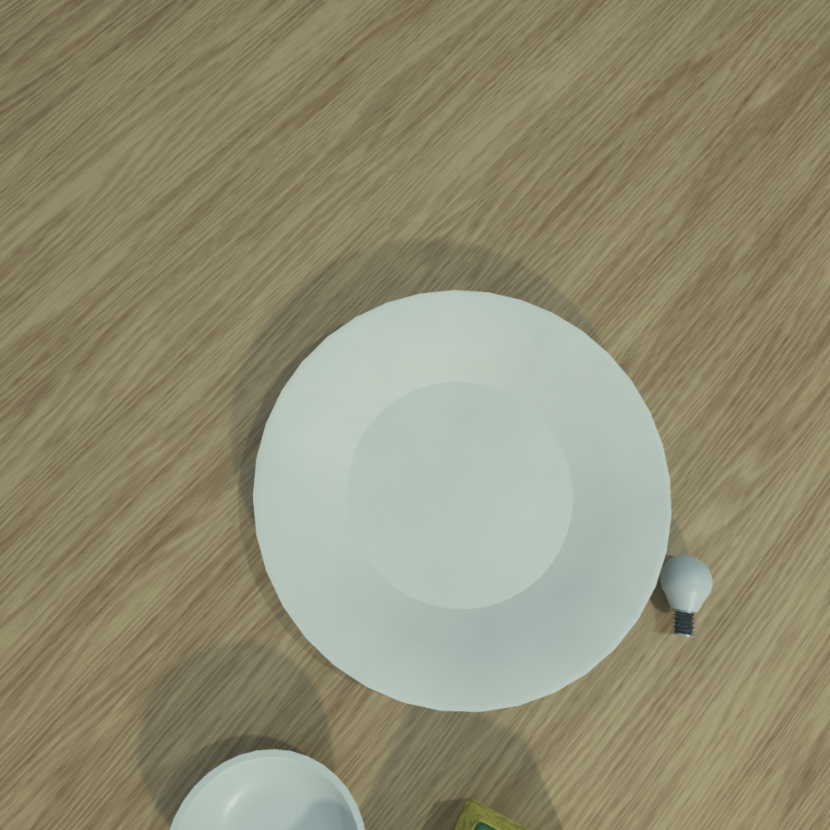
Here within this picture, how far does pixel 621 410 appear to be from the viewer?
0.35m

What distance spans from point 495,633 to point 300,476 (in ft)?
0.40

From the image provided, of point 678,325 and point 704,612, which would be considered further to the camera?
point 678,325

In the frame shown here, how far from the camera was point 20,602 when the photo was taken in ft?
1.08

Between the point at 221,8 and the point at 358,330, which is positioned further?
the point at 221,8

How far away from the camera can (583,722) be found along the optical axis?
1.092ft

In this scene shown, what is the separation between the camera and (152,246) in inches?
14.58

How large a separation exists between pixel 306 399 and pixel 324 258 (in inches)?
3.39

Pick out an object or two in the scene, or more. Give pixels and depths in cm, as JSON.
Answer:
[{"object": "plate", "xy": [462, 500], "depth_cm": 34.8}]

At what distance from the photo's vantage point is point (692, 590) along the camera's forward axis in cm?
32.7

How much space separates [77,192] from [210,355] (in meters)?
0.12

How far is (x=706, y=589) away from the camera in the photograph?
1.076ft

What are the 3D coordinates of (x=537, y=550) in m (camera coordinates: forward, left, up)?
(0.345, -0.062, -0.068)

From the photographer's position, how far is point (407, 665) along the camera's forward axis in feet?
1.04

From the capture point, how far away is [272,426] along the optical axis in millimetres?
331

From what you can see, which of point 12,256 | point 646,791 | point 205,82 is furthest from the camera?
point 205,82

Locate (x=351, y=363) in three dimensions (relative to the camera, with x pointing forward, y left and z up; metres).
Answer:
(0.347, 0.032, 0.026)

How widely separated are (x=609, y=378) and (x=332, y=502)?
154 millimetres
